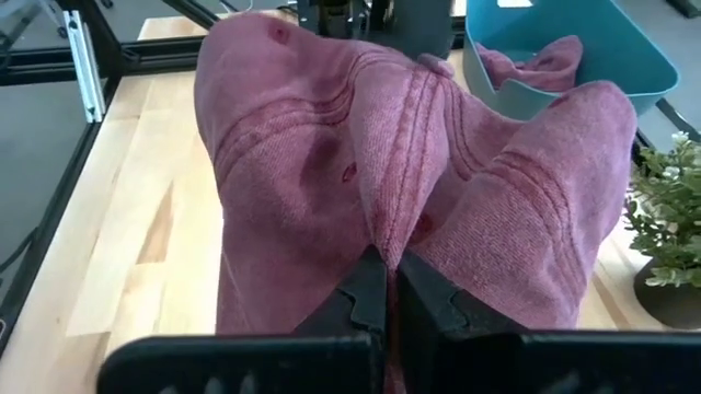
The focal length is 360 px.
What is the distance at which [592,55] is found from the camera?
49.7 centimetres

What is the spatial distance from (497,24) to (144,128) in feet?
1.86

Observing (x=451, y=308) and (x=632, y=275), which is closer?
(x=451, y=308)

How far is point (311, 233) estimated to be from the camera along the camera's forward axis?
0.11 metres

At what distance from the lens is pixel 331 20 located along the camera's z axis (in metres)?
0.57

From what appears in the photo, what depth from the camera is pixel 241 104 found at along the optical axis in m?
0.12

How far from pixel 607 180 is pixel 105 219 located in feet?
1.60

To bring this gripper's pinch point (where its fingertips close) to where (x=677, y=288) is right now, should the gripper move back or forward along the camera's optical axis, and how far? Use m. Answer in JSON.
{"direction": "forward", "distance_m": 0.194}

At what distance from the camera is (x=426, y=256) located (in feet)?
0.31

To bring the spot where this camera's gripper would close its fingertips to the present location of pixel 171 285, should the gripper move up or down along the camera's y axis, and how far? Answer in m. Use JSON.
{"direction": "down", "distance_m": 0.073}

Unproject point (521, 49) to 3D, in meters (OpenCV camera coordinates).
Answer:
(0.277, -0.247, 0.591)

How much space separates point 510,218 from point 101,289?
41.9 cm

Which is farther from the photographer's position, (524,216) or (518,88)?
(518,88)

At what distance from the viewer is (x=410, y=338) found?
0.08m

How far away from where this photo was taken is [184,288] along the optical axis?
36.8cm

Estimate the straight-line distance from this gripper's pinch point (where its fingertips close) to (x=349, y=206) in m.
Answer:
0.02

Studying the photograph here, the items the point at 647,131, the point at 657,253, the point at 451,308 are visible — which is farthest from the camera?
the point at 647,131

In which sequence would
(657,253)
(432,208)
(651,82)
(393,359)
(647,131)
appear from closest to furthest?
(393,359), (432,208), (657,253), (651,82), (647,131)

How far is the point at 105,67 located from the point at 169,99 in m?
0.12

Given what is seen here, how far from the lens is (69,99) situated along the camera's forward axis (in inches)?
21.62

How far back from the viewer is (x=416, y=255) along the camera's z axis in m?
0.10

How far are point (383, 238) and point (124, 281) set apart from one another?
1.264 ft

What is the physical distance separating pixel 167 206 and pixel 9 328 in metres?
0.18

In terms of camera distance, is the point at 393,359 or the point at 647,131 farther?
the point at 647,131

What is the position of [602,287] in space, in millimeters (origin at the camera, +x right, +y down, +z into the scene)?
(256, 94, 365)

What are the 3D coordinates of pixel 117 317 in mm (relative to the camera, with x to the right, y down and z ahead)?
(-237, 120, 348)

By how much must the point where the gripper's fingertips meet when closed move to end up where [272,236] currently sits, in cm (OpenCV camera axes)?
(-3.8, -0.6, 0.5)
